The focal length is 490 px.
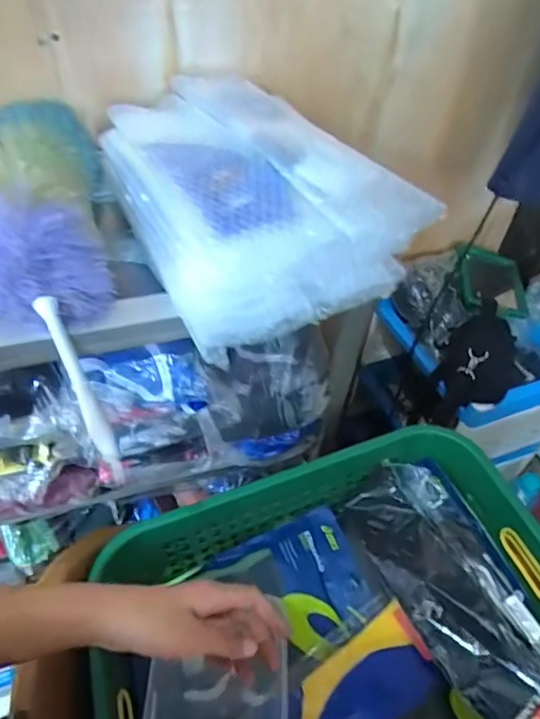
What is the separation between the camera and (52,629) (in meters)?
0.331

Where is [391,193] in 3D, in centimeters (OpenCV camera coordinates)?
(12.2, -16.7, 49.6)

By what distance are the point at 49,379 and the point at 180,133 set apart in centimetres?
35.0

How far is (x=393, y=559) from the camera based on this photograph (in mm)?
665

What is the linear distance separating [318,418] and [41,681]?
45.1 centimetres

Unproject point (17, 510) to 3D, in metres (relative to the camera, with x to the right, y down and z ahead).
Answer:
(-0.335, 0.201, 0.656)

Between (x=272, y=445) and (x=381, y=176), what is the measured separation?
1.353ft

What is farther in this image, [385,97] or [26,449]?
[385,97]

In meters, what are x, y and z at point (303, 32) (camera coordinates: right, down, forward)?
(0.048, -0.464, 0.698)

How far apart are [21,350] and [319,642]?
0.489 metres

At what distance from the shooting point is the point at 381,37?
70.7 centimetres

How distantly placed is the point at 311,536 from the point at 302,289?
1.286ft

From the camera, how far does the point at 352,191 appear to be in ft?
1.619

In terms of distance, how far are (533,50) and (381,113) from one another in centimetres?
29.9

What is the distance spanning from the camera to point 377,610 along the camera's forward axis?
2.097ft

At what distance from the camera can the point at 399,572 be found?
651 millimetres

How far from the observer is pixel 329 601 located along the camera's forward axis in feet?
2.169

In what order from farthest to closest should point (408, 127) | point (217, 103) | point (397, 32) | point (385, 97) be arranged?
point (408, 127)
point (385, 97)
point (397, 32)
point (217, 103)

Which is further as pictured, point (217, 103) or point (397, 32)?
point (397, 32)

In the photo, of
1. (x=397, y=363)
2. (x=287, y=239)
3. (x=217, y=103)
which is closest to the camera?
(x=287, y=239)

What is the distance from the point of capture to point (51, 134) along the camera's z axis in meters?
0.575

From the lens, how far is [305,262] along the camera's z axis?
0.473m

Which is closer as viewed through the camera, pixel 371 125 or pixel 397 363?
pixel 371 125
